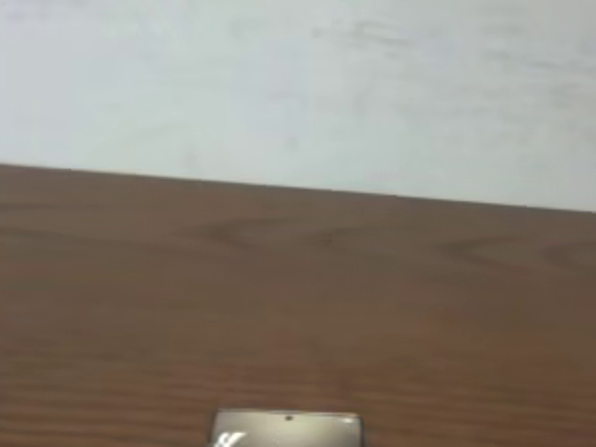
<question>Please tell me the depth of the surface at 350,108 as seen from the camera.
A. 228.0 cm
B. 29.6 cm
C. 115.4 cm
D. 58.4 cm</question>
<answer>D. 58.4 cm</answer>
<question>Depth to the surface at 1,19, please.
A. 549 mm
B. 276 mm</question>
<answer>A. 549 mm</answer>
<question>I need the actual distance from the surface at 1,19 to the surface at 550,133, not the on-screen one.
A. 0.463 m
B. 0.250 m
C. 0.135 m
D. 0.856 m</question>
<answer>A. 0.463 m</answer>
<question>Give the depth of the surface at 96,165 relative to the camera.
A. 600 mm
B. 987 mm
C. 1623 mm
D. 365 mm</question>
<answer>A. 600 mm</answer>
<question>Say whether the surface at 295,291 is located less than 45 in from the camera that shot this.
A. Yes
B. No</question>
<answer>A. Yes</answer>
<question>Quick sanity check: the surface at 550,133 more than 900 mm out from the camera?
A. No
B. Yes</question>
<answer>A. No</answer>
